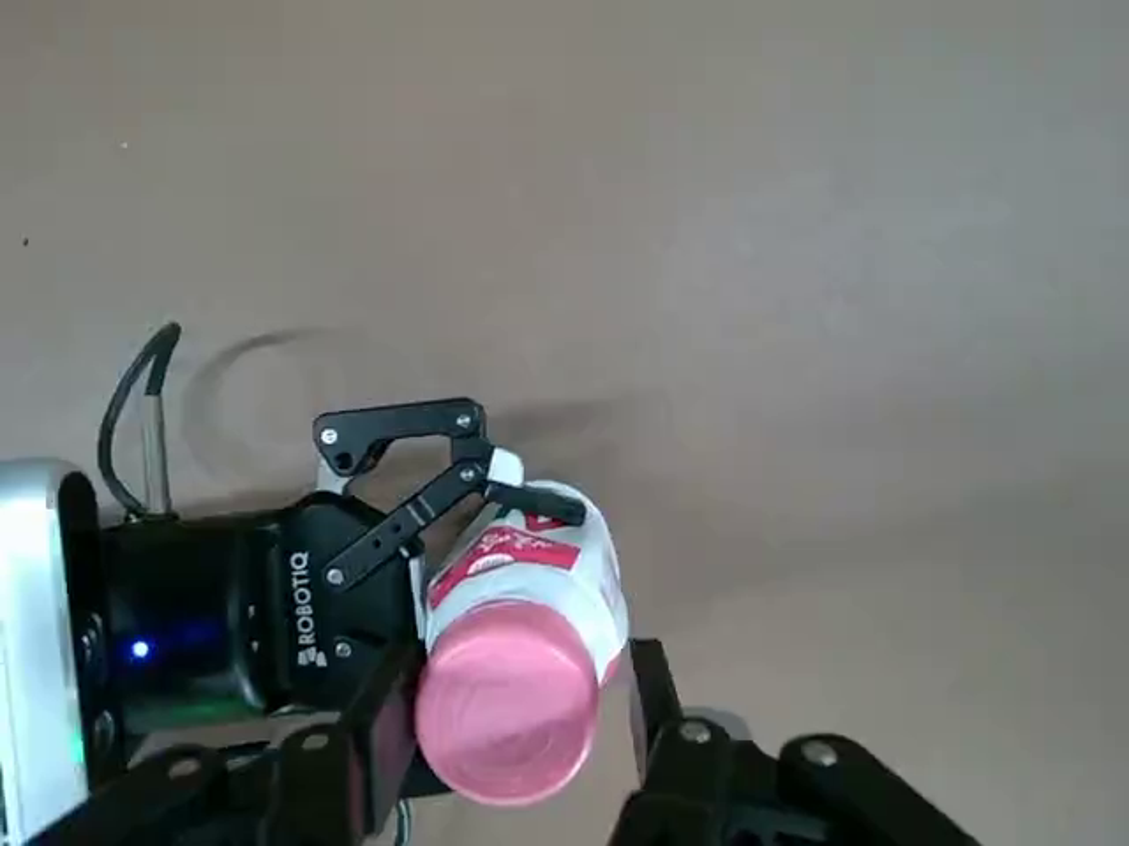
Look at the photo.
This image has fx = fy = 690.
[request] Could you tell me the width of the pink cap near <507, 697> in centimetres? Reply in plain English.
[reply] About 3.7 cm across.
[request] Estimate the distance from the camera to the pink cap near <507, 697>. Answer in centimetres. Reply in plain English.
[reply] The pink cap near <507, 697> sits about 14.1 cm away.
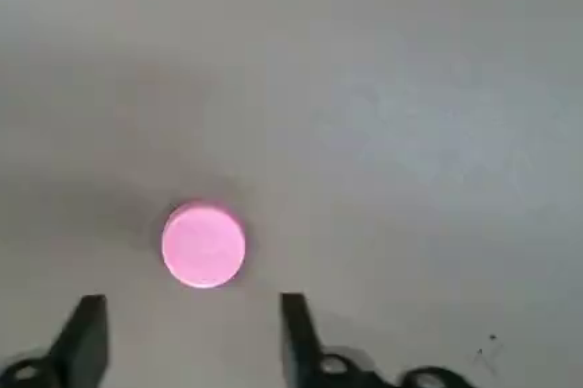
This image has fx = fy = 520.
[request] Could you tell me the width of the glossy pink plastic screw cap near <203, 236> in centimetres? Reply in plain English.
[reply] About 3.9 cm across.
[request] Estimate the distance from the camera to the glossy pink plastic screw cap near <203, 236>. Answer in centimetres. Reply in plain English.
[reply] The glossy pink plastic screw cap near <203, 236> sits about 24.2 cm away.
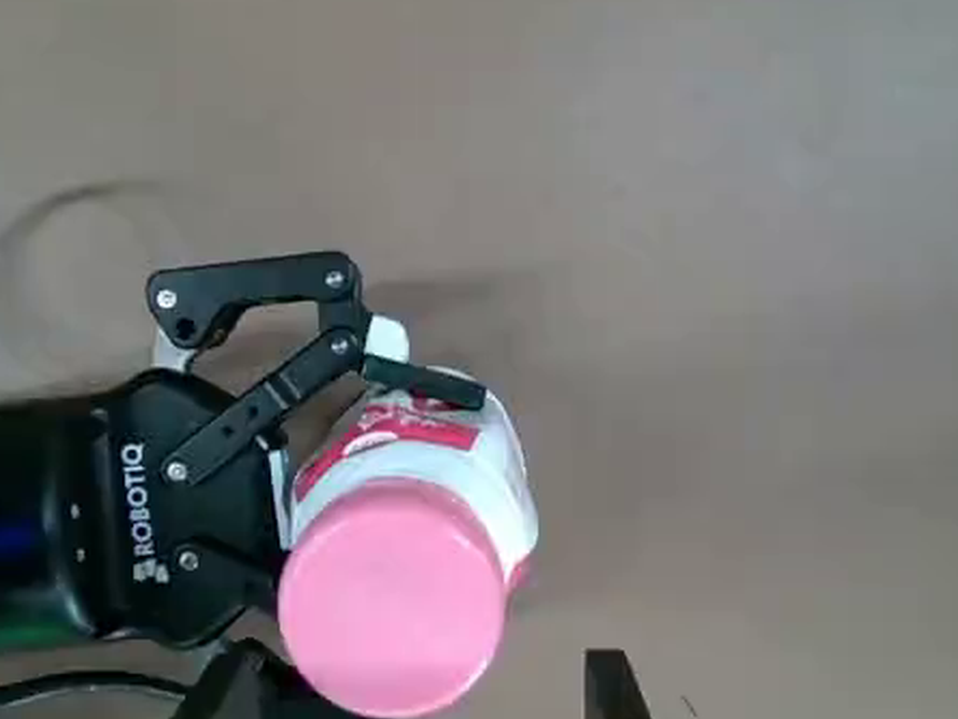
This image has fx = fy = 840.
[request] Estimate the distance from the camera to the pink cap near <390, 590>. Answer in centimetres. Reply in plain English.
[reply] The pink cap near <390, 590> sits about 14.1 cm away.
